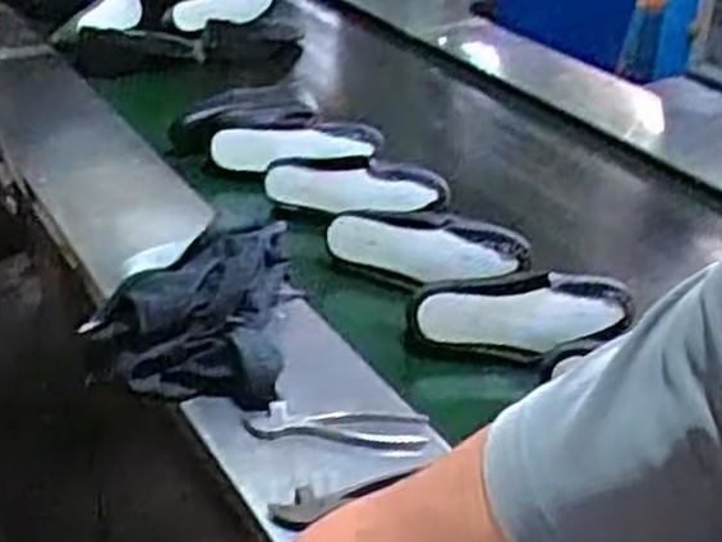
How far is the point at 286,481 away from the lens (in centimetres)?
100.7

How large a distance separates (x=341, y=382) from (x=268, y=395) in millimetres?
85

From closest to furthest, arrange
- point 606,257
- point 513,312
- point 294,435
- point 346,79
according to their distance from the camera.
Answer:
point 294,435, point 513,312, point 606,257, point 346,79

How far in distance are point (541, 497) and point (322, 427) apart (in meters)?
0.759

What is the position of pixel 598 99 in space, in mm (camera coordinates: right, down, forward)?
(585, -423, 2459)

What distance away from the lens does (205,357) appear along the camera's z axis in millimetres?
1120

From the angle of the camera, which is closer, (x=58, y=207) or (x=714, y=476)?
(x=714, y=476)

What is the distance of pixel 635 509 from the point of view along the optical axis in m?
0.326

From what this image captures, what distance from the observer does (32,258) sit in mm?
2685

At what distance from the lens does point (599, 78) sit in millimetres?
2448

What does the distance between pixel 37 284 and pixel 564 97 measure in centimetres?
149.7

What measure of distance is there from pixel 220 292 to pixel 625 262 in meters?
1.271

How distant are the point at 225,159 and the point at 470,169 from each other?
1.485 ft

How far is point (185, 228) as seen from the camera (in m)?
1.632

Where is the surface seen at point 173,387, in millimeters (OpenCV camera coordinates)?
(-213, 132, 1114)

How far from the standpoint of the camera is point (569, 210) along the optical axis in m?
2.055

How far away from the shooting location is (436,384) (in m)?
1.294

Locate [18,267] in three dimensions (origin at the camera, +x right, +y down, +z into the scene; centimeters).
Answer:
(-93.3, -0.9, 266.8)

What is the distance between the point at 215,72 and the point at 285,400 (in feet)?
4.783

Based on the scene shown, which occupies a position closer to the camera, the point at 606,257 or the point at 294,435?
the point at 294,435

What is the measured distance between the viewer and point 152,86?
7.298 ft

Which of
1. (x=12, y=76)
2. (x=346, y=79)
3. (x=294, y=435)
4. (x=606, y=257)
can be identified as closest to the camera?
(x=294, y=435)

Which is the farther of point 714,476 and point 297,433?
point 297,433
